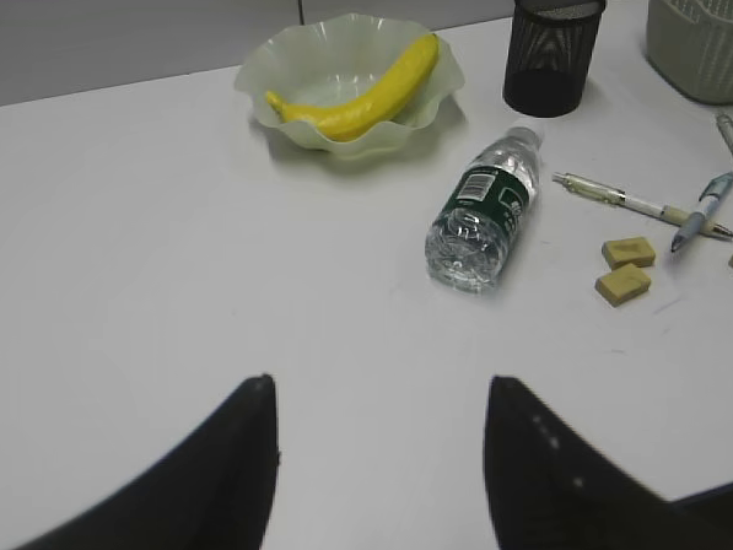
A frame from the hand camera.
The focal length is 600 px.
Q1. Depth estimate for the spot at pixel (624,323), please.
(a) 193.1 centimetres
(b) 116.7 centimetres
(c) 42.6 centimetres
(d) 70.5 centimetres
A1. (c) 42.6 centimetres

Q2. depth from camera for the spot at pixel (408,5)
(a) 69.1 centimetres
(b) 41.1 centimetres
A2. (a) 69.1 centimetres

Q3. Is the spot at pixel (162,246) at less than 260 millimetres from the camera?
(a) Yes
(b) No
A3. (b) No

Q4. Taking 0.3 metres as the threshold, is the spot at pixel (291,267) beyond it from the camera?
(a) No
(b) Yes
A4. (b) Yes

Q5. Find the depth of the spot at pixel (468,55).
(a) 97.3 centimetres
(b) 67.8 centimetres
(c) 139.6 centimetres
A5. (b) 67.8 centimetres

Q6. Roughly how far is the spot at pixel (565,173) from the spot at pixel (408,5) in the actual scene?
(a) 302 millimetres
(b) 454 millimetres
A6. (a) 302 millimetres

